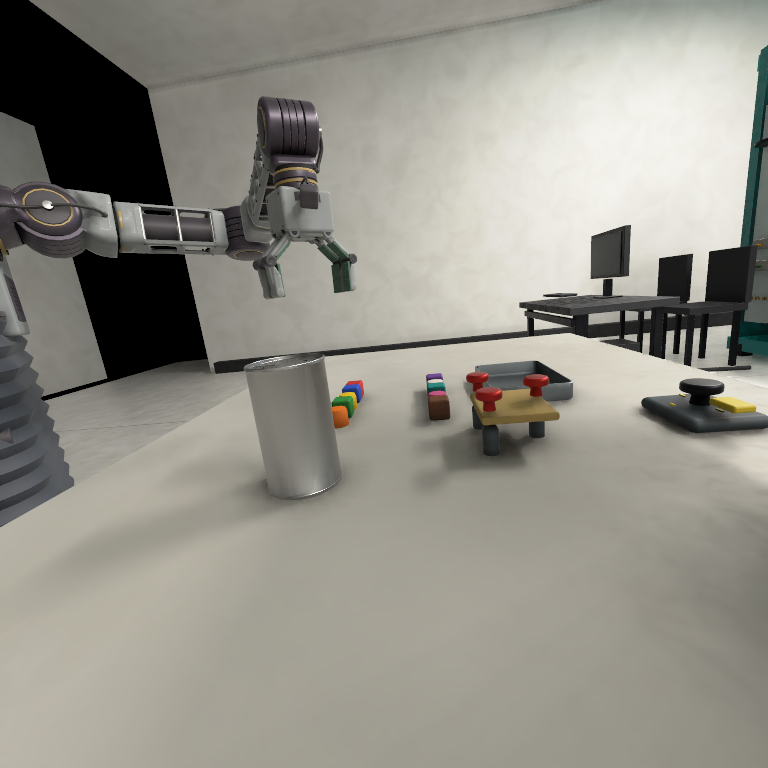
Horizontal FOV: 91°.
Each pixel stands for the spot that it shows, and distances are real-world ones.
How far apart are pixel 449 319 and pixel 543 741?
5.72m

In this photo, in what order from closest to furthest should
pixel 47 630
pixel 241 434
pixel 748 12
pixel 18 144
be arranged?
pixel 47 630 → pixel 241 434 → pixel 748 12 → pixel 18 144

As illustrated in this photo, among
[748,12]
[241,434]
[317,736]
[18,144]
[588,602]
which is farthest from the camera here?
[18,144]

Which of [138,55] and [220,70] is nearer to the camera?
[138,55]

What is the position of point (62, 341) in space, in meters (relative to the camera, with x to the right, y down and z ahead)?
(-5.337, -0.705, 6.172)

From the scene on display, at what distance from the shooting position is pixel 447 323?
5.70m

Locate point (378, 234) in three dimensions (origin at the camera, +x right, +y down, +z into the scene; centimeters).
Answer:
(-8.1, -220.4, 548.1)

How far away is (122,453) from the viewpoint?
2792 millimetres

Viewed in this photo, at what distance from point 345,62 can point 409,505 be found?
645.5 cm

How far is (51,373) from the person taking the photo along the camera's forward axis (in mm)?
5946

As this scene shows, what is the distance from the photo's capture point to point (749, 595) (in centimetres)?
20.4

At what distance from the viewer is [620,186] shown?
504.7cm

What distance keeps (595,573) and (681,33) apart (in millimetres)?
7165

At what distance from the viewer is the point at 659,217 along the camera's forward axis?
5.09 metres

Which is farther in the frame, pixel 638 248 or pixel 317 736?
pixel 638 248

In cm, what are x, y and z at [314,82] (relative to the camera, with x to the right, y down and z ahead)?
(-95.0, -412.3, 508.5)

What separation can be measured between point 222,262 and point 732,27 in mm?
7304

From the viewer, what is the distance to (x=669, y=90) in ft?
15.55

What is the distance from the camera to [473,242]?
17.676 feet

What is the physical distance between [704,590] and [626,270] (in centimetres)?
297.2

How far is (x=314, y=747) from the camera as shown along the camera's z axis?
0.16 m

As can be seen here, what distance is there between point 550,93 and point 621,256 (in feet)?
12.21

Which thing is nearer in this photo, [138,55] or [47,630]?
[47,630]
